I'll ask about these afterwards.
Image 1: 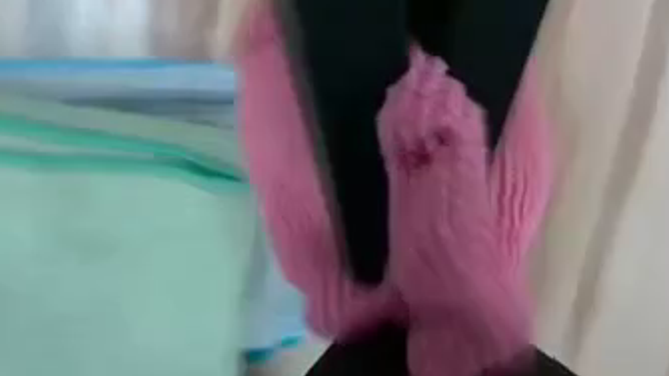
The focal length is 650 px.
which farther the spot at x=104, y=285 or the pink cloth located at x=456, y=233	the spot at x=104, y=285
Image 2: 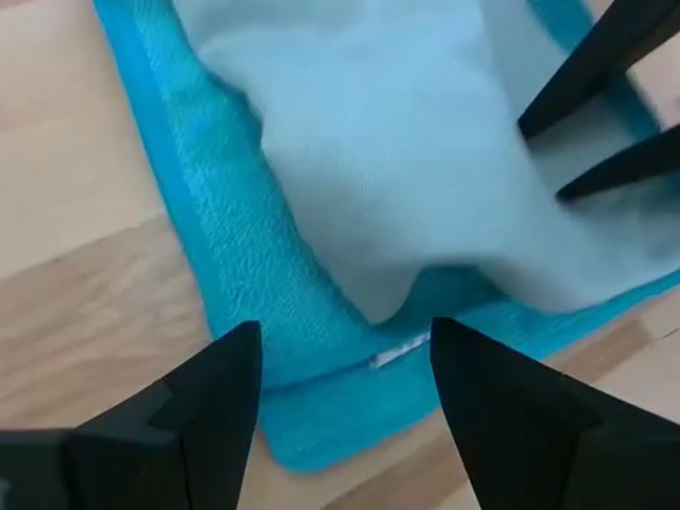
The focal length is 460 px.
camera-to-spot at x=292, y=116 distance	4.9 inches
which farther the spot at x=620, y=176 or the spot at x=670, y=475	the spot at x=620, y=176
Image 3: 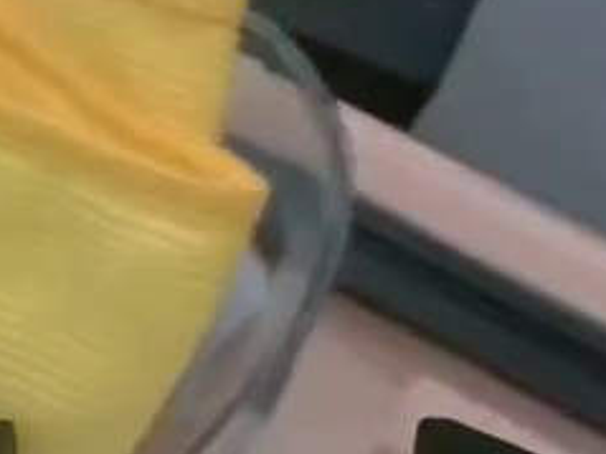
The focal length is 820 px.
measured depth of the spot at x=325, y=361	8.5 inches
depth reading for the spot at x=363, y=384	8.5 inches
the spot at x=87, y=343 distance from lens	4.6 inches
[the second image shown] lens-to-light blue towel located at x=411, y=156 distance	5.0 inches
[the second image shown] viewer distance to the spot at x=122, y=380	4.5 inches
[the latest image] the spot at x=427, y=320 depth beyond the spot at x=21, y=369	4.2 inches
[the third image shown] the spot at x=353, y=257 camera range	8.5 inches
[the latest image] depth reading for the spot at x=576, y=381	8.5 inches
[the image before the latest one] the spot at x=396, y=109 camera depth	5.3 inches
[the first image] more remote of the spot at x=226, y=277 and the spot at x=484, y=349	the spot at x=226, y=277
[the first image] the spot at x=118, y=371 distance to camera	11.2 inches
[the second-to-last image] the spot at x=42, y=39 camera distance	5.4 inches
